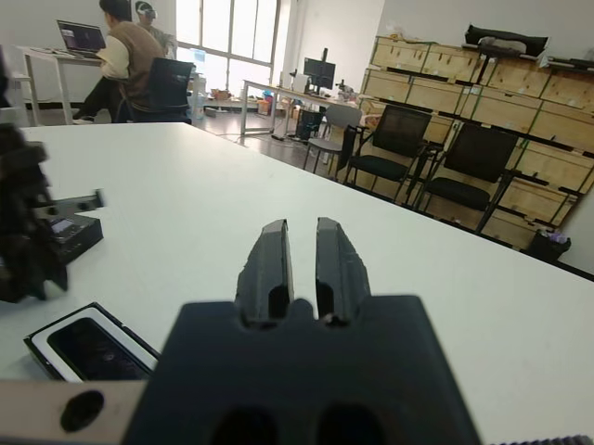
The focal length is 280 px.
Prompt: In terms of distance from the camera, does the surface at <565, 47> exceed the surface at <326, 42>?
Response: No

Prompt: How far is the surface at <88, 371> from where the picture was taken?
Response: 17 centimetres

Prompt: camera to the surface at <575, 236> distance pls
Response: 225 centimetres

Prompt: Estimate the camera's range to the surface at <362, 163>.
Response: 252 centimetres

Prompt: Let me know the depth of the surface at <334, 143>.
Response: 281 centimetres

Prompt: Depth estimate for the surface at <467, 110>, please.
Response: 260 centimetres

